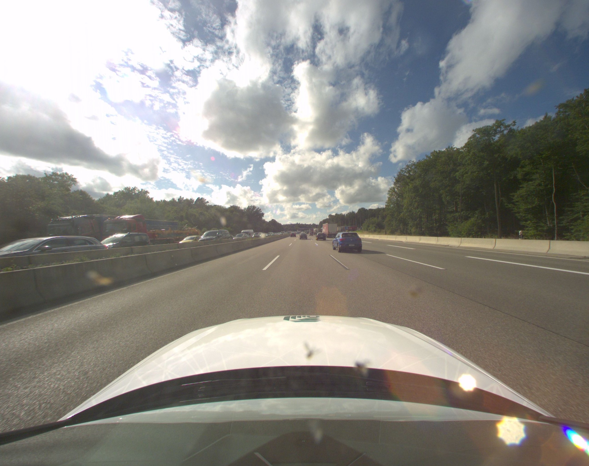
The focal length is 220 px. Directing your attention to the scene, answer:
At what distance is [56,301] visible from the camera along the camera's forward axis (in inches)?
202

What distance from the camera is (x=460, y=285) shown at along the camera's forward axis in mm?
6043

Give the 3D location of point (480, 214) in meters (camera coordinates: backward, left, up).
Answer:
(-54.96, -45.27, 4.30)

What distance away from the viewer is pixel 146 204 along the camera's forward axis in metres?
53.3

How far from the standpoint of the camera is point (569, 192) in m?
43.7

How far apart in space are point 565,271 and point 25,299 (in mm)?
15296

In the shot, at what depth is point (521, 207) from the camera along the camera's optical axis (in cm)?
4289

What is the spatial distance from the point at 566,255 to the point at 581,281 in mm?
8121

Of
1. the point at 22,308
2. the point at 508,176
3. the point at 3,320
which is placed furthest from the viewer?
the point at 508,176

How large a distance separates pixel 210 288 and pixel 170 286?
1316 mm

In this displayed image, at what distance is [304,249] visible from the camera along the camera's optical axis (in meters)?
20.6

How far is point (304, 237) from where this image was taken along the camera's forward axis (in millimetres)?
48914

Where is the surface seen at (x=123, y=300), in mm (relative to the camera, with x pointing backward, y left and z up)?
(-5257, 4173, -1628)

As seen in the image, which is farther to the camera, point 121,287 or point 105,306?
point 121,287

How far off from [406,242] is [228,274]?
1050 inches

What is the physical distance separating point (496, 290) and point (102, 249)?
41.1 feet

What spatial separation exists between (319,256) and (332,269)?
17.3 ft

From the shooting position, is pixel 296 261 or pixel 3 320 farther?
pixel 296 261

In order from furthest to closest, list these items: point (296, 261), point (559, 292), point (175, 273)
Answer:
point (296, 261)
point (175, 273)
point (559, 292)

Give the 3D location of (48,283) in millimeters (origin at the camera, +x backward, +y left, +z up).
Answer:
(-5290, 5996, -1230)

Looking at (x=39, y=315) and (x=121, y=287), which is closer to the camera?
(x=39, y=315)

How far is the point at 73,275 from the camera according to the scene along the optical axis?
588 centimetres

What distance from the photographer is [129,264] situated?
7.76 metres
